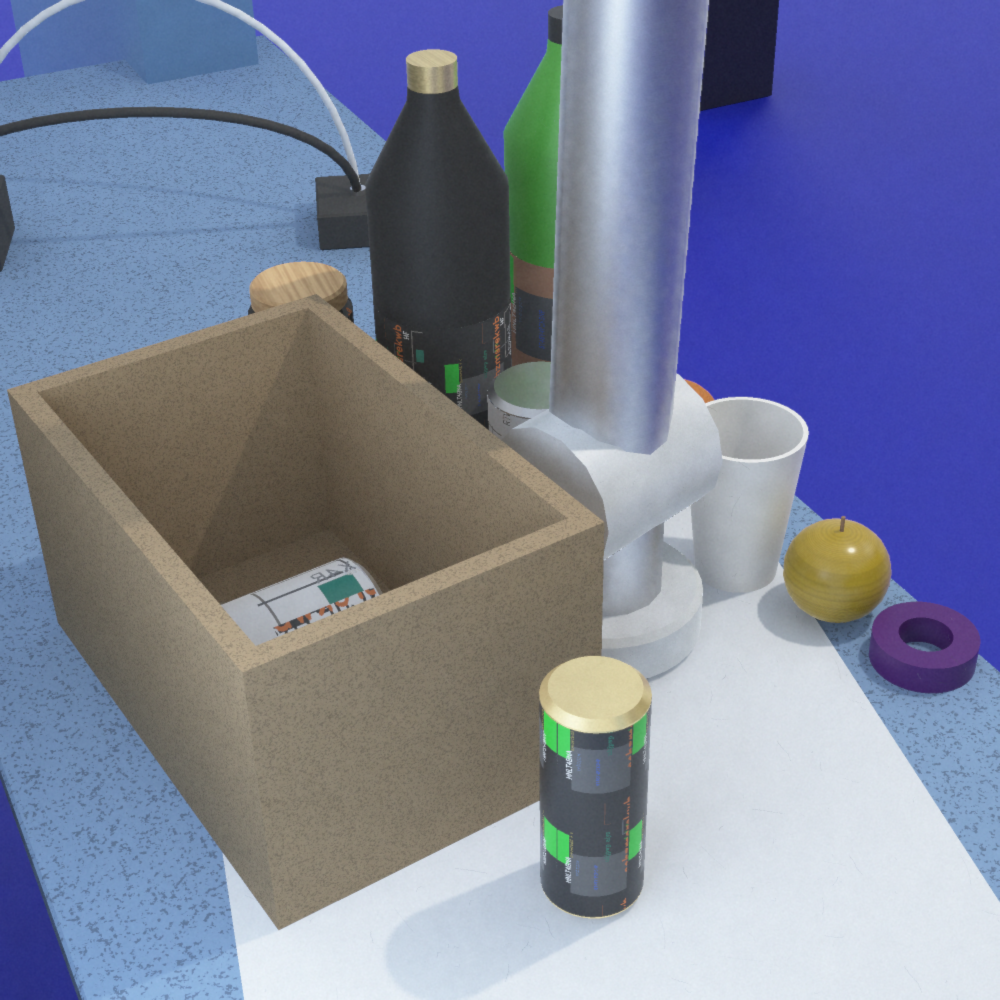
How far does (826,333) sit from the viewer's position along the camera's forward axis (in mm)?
2686

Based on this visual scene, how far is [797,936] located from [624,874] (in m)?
0.092

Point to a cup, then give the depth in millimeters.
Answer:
(748, 493), 997 millimeters

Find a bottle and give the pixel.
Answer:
(441, 240)

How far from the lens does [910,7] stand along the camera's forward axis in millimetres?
4004

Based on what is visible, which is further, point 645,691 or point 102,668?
point 102,668

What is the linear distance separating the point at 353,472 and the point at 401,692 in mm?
270

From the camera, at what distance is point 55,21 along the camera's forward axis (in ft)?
7.153

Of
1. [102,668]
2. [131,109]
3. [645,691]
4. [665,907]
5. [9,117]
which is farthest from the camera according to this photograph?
[9,117]

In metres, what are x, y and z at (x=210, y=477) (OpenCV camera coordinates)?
(-0.181, -0.014, 1.035)

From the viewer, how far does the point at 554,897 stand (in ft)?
2.732

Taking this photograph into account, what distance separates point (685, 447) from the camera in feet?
3.066

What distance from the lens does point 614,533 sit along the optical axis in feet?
2.983

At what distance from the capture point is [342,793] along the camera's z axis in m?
0.810

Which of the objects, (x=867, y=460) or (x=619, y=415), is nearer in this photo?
(x=619, y=415)

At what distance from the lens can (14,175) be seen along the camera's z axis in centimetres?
161.4

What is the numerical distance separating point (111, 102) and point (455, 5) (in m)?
2.462

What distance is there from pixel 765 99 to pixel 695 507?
268.1 centimetres

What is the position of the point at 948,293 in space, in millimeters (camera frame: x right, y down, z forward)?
(757, -349, 2792)
